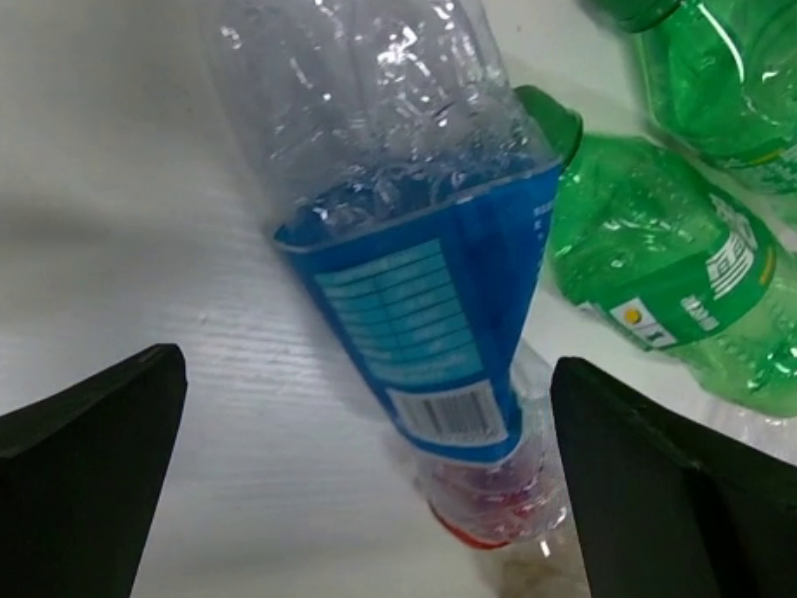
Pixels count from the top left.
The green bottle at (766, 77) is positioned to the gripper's right.
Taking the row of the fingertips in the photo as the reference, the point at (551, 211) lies above it.
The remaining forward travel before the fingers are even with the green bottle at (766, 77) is 9.9 cm.
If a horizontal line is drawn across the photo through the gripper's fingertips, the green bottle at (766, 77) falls above it.
